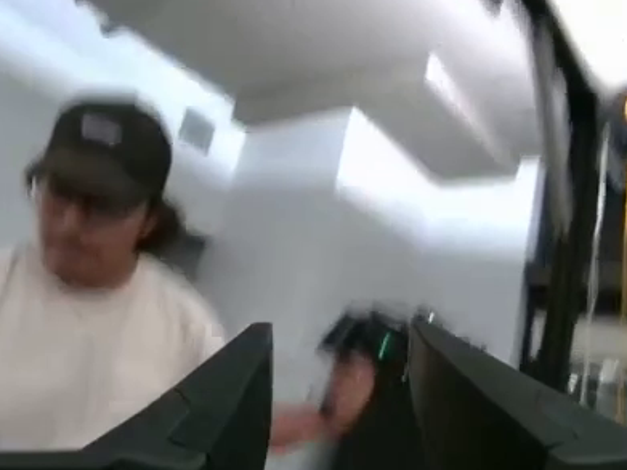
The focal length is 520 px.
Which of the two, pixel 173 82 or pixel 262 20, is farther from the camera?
pixel 173 82

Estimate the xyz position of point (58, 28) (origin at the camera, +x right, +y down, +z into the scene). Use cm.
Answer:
(-156.7, -126.8, 316.7)

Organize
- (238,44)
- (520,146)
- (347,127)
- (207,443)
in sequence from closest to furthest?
(207,443) < (238,44) < (347,127) < (520,146)

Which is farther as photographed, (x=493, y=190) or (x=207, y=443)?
(x=493, y=190)

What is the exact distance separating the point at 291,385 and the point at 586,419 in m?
3.349

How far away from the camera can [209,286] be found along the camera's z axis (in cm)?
379.9

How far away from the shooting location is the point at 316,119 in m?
3.731

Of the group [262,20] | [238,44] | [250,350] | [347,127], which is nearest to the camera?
[250,350]

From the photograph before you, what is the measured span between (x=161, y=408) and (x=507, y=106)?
12.330 ft

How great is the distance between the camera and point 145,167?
68.0cm

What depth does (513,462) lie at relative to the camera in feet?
0.212

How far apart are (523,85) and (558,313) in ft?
9.342

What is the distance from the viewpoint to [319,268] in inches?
134.18

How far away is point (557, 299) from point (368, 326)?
294 millimetres

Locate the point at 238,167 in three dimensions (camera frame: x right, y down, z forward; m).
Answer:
(-0.582, -0.514, 4.001)

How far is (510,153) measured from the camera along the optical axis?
13.104 feet

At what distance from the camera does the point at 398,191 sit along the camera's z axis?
3.984 metres

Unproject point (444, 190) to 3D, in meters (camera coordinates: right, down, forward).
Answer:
(1.057, -0.359, 4.246)

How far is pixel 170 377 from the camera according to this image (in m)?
0.827

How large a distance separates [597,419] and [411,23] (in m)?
3.097

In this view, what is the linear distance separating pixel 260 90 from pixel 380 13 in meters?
1.148

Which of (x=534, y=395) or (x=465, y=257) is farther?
(x=465, y=257)

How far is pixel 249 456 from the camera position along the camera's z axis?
7.6 cm
